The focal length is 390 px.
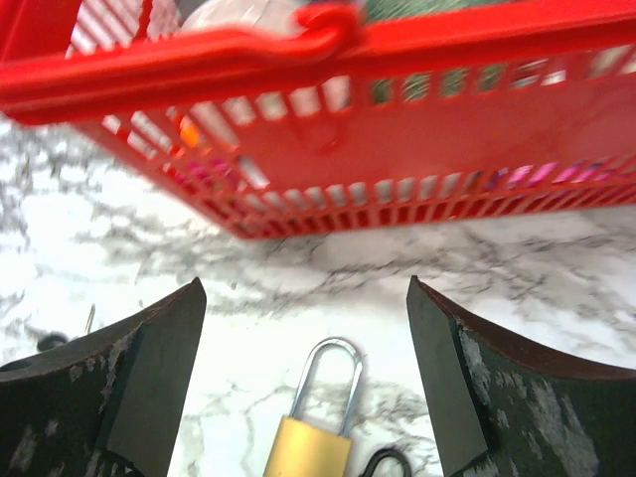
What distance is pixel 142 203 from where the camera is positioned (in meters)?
0.409

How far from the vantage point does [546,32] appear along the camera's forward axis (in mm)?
129

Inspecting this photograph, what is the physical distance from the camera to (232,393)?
323mm

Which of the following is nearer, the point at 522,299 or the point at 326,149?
the point at 326,149

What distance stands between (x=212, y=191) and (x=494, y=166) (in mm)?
181

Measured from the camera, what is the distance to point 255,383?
324 mm

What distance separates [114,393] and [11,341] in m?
0.386

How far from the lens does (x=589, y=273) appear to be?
12.57 inches

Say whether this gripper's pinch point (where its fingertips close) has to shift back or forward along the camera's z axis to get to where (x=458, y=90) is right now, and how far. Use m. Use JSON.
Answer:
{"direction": "forward", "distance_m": 0.027}

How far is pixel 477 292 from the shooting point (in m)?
0.326

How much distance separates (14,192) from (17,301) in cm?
13.7

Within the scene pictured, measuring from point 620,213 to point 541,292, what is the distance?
0.341 ft

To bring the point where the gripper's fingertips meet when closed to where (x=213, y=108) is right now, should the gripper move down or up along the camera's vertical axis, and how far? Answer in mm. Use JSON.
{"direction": "up", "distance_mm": 79}

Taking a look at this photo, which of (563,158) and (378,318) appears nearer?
(563,158)

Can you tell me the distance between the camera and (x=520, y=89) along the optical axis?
0.568ft

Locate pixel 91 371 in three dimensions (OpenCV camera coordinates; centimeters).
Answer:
(-4.5, 2.6, 7.6)

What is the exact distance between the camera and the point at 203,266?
1.218 ft

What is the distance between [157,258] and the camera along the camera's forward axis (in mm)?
381

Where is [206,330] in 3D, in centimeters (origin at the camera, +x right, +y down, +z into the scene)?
(-10.2, 8.0, 34.7)

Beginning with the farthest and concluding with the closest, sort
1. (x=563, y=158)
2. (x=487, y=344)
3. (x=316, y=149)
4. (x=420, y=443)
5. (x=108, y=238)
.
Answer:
(x=108, y=238) → (x=420, y=443) → (x=563, y=158) → (x=316, y=149) → (x=487, y=344)

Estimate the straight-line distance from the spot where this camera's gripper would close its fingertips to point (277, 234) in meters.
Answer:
0.202

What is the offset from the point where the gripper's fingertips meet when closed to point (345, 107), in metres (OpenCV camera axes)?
(0.017, -0.081, 0.031)

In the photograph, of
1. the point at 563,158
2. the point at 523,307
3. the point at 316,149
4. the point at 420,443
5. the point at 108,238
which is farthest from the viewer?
the point at 108,238

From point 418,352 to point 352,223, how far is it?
20.3cm

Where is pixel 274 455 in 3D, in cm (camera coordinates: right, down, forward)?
(-3.4, 16.0, 28.9)

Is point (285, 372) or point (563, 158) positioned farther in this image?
point (285, 372)

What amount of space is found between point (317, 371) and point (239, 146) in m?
0.199
